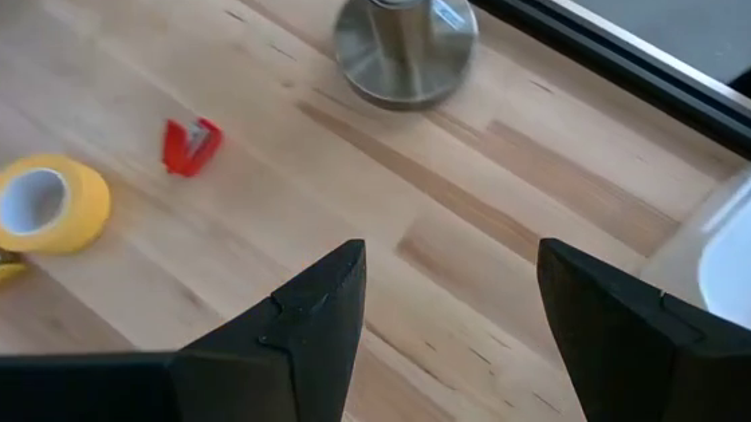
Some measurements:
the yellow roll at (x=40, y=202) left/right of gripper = left
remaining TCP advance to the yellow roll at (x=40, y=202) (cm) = 16.4
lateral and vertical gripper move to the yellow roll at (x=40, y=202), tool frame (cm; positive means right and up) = [-26.0, -5.8]
